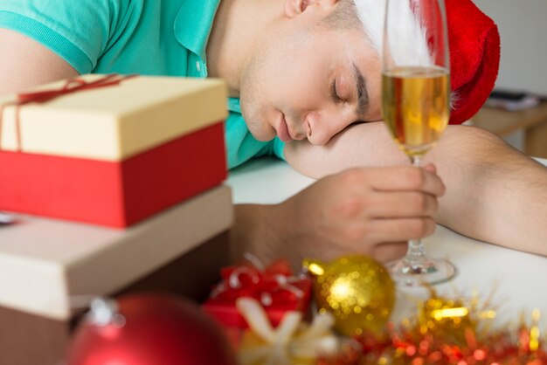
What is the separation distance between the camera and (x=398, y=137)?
87 cm

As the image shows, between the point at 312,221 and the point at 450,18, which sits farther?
the point at 450,18

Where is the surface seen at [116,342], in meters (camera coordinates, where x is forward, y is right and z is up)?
(0.46, -0.10, -0.10)

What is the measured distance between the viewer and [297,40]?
1352 millimetres

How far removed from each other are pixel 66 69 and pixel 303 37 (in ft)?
1.41

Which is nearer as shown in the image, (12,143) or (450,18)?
(12,143)

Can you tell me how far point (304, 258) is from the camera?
2.83ft

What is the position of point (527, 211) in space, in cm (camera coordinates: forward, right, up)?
(97, 33, -4)

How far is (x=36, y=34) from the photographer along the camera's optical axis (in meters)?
1.14

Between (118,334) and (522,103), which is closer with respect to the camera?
(118,334)

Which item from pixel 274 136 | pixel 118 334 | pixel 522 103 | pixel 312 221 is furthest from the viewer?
pixel 522 103

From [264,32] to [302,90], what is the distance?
0.78ft

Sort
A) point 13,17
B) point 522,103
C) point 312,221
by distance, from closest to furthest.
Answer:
1. point 312,221
2. point 13,17
3. point 522,103

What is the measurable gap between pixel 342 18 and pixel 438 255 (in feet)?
1.82

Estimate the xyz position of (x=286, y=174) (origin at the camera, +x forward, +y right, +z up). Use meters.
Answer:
(1.35, 0.02, 0.02)

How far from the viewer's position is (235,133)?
1.49 metres

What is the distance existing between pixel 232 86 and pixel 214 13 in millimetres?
194

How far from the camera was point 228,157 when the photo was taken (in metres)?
1.38

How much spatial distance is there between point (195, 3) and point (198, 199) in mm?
858

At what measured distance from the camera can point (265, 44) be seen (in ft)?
4.73

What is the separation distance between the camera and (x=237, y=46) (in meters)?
1.51

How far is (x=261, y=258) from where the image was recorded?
33.4 inches

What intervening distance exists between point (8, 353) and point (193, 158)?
0.22 meters
